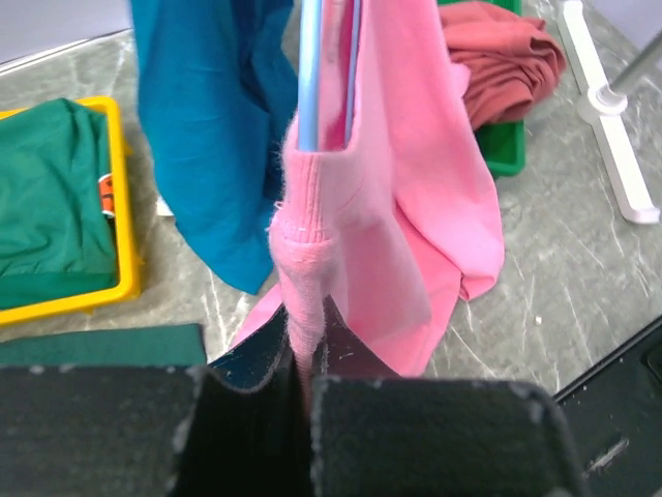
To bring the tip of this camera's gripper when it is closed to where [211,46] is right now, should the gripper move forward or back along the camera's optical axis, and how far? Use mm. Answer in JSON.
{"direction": "forward", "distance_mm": 44}

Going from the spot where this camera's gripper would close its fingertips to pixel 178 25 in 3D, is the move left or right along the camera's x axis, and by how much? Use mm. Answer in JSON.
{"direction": "left", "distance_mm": 60}

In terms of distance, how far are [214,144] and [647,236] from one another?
555 millimetres

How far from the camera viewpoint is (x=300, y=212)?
0.080m

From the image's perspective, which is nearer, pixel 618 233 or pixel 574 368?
pixel 574 368

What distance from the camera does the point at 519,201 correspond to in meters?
0.521

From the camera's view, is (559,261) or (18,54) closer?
(559,261)

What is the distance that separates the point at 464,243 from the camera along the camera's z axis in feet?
1.393

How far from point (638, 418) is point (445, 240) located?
0.289 m

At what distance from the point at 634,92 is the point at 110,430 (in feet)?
2.544

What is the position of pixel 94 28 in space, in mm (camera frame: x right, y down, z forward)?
(-339, -321, 577)

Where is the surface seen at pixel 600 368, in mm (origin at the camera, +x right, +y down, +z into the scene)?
(307, 133, 454)

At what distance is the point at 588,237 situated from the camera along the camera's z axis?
0.509 metres

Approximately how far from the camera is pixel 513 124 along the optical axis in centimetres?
49.1

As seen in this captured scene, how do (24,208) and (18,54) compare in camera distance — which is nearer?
(24,208)

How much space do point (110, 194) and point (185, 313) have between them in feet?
0.493

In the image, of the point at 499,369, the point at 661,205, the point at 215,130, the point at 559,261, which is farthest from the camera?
the point at 661,205

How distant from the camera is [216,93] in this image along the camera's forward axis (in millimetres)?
208

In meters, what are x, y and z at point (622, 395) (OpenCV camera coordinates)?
(0.324, 0.159, 0.443)

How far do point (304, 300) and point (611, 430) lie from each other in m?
0.492

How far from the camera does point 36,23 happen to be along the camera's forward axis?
1.764ft

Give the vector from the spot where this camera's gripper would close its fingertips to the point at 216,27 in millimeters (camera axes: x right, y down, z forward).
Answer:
(-49, -127, 47)

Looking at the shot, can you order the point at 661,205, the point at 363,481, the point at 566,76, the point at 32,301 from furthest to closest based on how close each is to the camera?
1. the point at 566,76
2. the point at 661,205
3. the point at 32,301
4. the point at 363,481

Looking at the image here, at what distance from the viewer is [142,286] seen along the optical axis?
45.8 cm

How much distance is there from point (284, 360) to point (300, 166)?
0.039 meters

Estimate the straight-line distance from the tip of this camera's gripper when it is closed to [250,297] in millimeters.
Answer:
324

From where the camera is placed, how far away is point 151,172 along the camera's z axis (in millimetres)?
507
